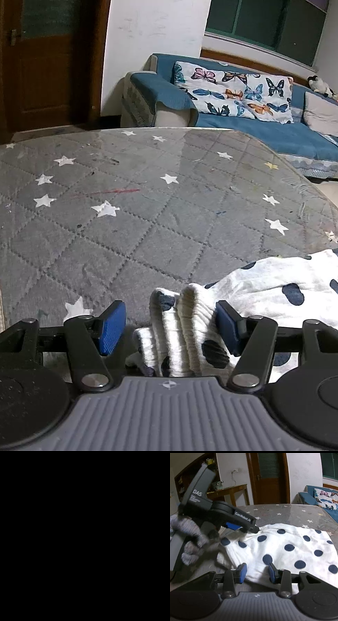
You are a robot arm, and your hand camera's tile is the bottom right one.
Q1. Distance of the brown door located at (270, 479) from the lens?
A1. 79.7 inches.

Q2. Please estimate how far the garment located at (289, 546) lies from the brown door located at (270, 479).
A2. 92.9 inches.

Q3. Which would the camera see as farther away: the spot at pixel (286, 481) or the garment located at (289, 546)?
A3. The spot at pixel (286, 481).

Q4. The spot at pixel (206, 564) or the spot at pixel (285, 477): which one is nearer the camera?
A4. The spot at pixel (206, 564).

Q5. Can you tell how far the spot at pixel (186, 523) is from the camera?
A5. 4.7 inches.

